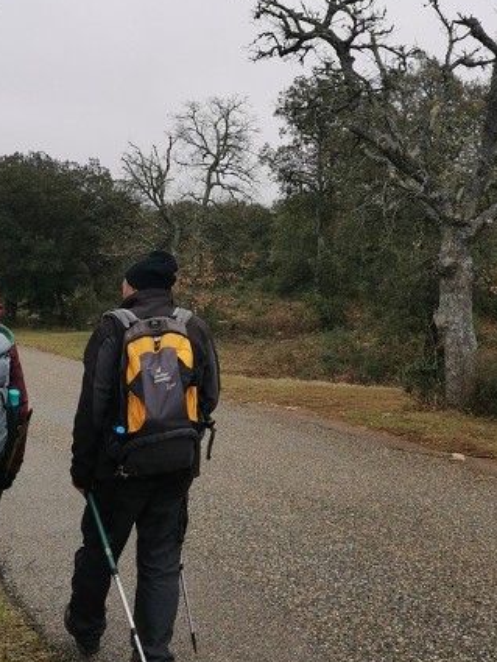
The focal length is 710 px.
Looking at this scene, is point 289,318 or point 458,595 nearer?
point 458,595

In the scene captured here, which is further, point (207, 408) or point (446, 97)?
point (446, 97)

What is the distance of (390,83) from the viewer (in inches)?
490

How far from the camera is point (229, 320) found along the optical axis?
2988cm

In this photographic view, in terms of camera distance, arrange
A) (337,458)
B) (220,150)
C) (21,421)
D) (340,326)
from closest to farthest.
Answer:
(21,421) → (337,458) → (340,326) → (220,150)

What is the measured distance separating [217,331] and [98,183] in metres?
12.1

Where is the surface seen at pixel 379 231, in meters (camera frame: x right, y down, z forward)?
(4.28, -3.28, 22.87)

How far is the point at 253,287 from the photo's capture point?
34.8 m

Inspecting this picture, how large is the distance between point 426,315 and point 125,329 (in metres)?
15.7

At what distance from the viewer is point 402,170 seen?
12.3 meters

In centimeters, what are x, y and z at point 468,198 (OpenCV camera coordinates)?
(379, -229, 1192)

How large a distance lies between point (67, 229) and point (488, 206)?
25368 mm

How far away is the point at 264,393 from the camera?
13908 mm

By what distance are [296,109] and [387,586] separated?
10.6 metres

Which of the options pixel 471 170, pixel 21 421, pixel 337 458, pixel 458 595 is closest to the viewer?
pixel 21 421

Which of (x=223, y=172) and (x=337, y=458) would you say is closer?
(x=337, y=458)

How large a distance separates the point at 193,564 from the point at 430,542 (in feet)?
5.98

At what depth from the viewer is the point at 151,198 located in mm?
33315

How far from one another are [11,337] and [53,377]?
12.5 m

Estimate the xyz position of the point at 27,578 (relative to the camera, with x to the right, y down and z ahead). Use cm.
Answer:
(-143, 158, 493)

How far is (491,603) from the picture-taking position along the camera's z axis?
450cm

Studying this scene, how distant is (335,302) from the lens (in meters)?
27.4

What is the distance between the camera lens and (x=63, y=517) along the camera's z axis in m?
6.21
